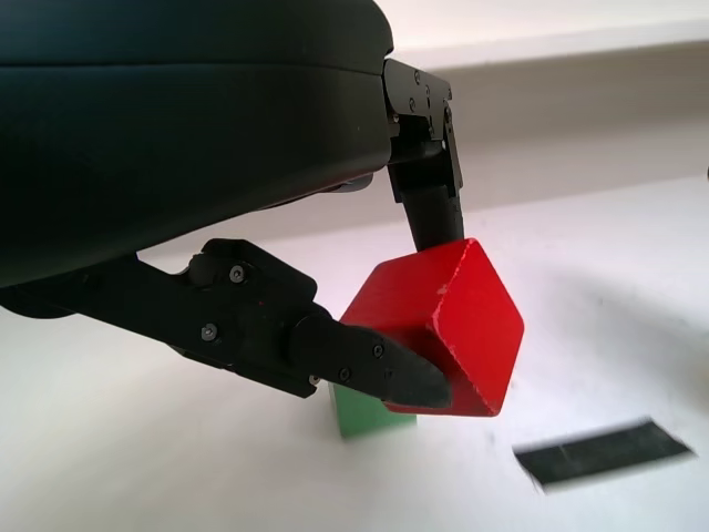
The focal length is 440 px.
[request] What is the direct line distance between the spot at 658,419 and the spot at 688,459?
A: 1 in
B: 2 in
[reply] A
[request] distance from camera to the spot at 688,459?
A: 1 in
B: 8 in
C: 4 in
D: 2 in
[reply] B
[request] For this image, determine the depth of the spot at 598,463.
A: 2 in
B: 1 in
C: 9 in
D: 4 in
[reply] C
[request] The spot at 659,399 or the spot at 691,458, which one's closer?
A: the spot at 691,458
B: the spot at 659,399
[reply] A
